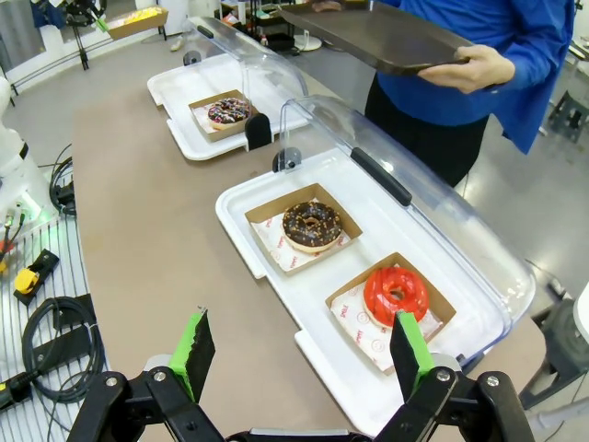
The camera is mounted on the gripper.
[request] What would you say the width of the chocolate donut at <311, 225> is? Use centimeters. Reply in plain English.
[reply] The real-world width of the chocolate donut at <311, 225> is close to 9.0 cm.
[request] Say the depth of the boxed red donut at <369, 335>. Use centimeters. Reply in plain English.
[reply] By my estimate, the boxed red donut at <369, 335> is 43.3 cm from the camera.
